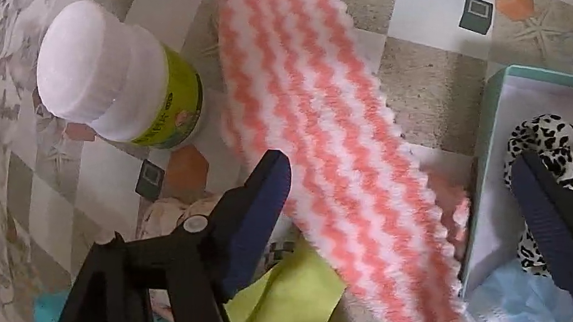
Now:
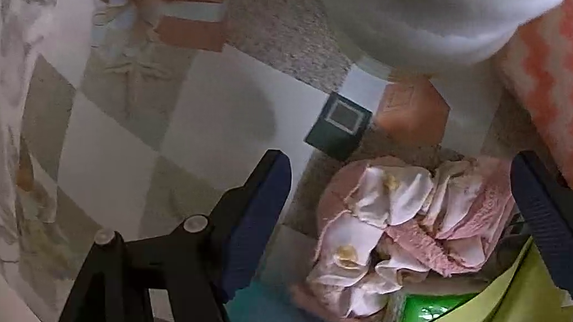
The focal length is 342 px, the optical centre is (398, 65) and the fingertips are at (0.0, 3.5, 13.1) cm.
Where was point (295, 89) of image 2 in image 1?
[127, 160]
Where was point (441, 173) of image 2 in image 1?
[191, 206]
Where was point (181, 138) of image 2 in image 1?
[83, 197]
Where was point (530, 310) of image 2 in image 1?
out of view
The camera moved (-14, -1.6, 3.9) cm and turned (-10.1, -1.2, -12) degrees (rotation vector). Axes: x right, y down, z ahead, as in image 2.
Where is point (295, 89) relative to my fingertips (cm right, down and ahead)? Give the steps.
Match in image 1: (127, 160)
Lens distortion: too large to triangulate
Depth by eye ~ 13.8 cm
Right of the camera = (x - centre x) * depth / focal length = (295 - 398) * 13.8 / 342 = -4.2 cm
Down from the camera = (y - centre y) * depth / focal length = (89 - 65) * 13.8 / 342 = 1.0 cm
From the fingertips = (right, down, depth) - fingertips = (-4.2, 1.0, 13.8) - (0.0, 3.5, 13.1) = (-4.2, -2.5, 0.7) cm
Between the fingers? no
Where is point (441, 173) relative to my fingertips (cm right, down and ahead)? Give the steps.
Match in image 1: (191, 206)
Lens distortion: too large to triangulate
Depth by eye ~ 12.7 cm
Right of the camera ~ 1.7 cm
Down from the camera ~ 4.2 cm
From the fingertips = (right, down, depth) - fingertips = (1.7, 4.2, 12.7) - (0.0, 3.5, 13.1) = (1.7, 0.7, -0.4) cm
Between the fingers? yes
